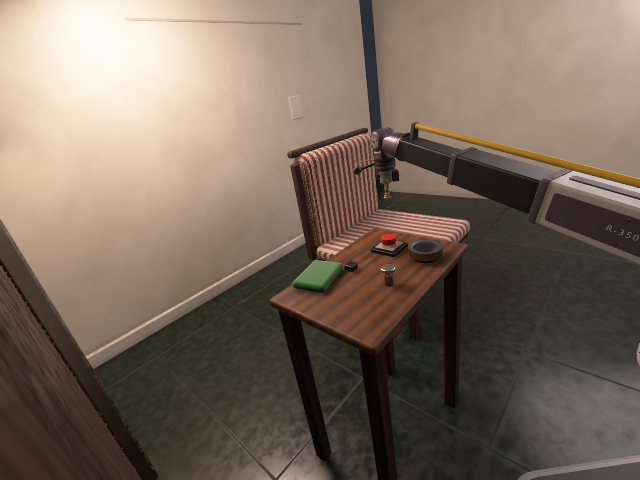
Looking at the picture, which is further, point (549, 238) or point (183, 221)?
point (549, 238)

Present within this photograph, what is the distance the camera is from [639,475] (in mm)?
896

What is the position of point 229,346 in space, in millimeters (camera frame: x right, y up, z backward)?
(-578, -680, -2041)

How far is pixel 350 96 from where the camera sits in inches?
136.05

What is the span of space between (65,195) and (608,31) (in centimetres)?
396.9

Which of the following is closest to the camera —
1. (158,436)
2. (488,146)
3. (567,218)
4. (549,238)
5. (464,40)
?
(567,218)

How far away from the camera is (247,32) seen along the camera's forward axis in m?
2.460

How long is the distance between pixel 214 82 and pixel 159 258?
1.337 metres

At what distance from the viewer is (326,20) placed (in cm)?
302.3

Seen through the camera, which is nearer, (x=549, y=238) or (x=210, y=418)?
(x=210, y=418)

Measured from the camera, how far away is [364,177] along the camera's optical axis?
2.231 metres

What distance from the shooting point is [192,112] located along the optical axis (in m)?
2.259

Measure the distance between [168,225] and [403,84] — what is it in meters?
2.997

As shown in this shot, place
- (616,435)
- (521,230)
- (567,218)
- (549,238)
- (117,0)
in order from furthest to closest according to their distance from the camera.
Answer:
1. (521,230)
2. (549,238)
3. (117,0)
4. (616,435)
5. (567,218)

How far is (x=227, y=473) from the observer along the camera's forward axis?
1.328m

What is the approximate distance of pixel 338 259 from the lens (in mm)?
1171

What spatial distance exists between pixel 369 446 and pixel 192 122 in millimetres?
2236

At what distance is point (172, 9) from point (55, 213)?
4.798ft

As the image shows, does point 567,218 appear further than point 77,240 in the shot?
No

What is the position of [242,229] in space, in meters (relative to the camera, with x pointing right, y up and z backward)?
(-0.663, 0.090, -2.734)

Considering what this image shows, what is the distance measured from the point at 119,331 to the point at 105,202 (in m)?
0.868

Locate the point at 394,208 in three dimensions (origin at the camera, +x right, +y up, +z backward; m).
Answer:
(0.881, 0.373, -3.778)

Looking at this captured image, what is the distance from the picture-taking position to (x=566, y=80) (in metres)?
2.738
